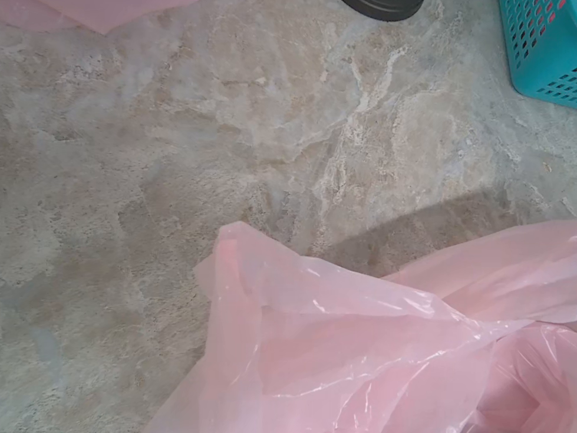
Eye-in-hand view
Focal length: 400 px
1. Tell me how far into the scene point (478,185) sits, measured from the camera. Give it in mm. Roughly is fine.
329mm
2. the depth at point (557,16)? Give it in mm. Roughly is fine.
301mm
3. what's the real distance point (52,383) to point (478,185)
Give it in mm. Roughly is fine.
327mm
